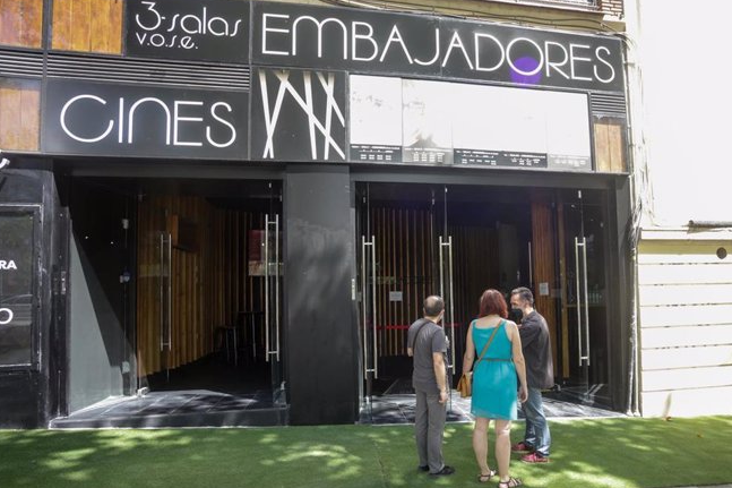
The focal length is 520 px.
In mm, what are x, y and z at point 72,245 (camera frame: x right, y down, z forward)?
(-3751, 15, 6608)

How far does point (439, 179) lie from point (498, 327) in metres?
3.15

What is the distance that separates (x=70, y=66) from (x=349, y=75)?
3402 millimetres

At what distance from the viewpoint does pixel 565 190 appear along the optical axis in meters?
7.83

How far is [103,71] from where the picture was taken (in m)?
6.34

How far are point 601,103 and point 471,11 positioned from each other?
2330 mm

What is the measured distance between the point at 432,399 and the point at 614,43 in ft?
20.6

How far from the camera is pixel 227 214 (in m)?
11.7

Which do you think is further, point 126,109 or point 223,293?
point 223,293

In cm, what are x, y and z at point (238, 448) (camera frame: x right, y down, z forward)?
(-135, 216, 545)

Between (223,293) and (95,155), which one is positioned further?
(223,293)

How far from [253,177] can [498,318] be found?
376cm

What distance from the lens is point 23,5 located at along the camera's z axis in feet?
20.3

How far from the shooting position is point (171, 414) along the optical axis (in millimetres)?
6290

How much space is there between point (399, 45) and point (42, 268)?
5334 millimetres

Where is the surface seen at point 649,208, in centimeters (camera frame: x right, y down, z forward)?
(413, -51, 754)

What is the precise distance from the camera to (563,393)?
26.7ft

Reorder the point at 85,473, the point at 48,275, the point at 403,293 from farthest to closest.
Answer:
the point at 403,293 → the point at 48,275 → the point at 85,473

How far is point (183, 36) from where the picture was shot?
6568 millimetres

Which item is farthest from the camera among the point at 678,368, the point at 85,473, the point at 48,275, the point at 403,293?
the point at 403,293

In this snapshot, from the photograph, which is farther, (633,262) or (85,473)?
(633,262)

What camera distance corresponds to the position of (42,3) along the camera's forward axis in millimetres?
6243

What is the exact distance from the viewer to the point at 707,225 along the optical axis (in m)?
7.43
